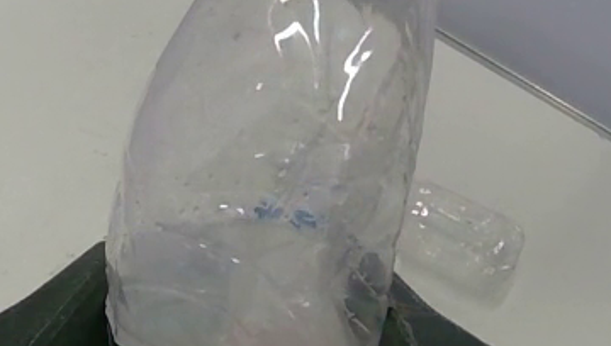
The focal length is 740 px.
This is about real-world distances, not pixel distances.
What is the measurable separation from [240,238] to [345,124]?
0.021 metres

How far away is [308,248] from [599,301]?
0.597 metres

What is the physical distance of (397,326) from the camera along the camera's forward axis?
10.0 centimetres

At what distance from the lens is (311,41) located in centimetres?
9.7

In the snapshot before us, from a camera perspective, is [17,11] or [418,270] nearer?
[418,270]

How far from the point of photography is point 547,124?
2.598 ft

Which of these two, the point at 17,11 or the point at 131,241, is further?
the point at 17,11

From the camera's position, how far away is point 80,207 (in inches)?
22.75

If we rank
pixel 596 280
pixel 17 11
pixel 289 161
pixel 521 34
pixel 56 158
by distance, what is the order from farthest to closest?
pixel 521 34
pixel 17 11
pixel 596 280
pixel 56 158
pixel 289 161

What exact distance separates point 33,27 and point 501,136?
0.484m

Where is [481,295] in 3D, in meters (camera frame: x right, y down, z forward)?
(0.142, 0.100, 0.607)

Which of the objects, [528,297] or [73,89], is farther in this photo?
[73,89]

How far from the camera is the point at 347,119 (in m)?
0.098

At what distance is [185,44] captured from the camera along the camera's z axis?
0.339ft

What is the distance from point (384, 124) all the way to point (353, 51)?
1.1 centimetres

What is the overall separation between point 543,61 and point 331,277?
0.831 m

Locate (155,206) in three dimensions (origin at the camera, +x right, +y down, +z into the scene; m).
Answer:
(-0.021, 0.005, 0.103)

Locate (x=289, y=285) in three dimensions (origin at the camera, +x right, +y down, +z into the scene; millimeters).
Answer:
(-2, 15, 100)

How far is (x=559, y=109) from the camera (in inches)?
33.36

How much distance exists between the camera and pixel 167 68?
0.105 m

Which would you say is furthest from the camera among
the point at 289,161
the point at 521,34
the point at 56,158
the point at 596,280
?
the point at 521,34

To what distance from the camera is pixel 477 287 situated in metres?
0.612
